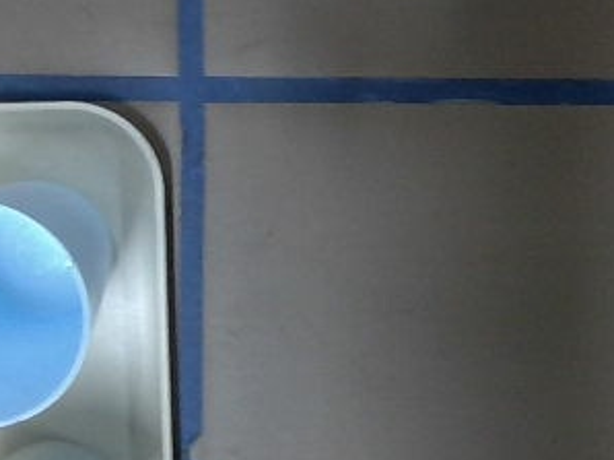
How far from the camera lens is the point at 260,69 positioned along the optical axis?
36.7 centimetres

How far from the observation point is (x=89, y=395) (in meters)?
0.41

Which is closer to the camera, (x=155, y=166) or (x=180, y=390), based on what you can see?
(x=155, y=166)

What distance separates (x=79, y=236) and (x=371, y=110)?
0.394 feet

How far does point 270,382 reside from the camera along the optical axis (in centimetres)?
40.7

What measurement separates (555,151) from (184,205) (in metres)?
0.15

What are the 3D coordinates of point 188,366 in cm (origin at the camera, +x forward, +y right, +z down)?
(40.5, -4.9, 5.7)

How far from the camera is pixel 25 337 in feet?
1.24

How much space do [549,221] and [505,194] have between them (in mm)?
21

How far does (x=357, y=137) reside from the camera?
375mm

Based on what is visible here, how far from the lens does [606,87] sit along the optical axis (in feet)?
1.21

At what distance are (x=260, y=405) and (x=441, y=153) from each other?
131mm

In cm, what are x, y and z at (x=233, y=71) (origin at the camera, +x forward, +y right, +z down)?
(36.7, -2.8, -6.1)

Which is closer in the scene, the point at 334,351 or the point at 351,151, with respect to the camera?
the point at 351,151

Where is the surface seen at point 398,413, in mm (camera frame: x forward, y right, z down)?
(412, 39, 78)

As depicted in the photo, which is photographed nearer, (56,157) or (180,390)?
(56,157)

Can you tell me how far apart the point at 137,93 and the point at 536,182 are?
0.525ft

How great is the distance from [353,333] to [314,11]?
5.19 inches

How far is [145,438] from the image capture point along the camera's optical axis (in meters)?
0.41

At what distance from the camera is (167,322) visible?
0.40 meters

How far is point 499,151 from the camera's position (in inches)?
14.85
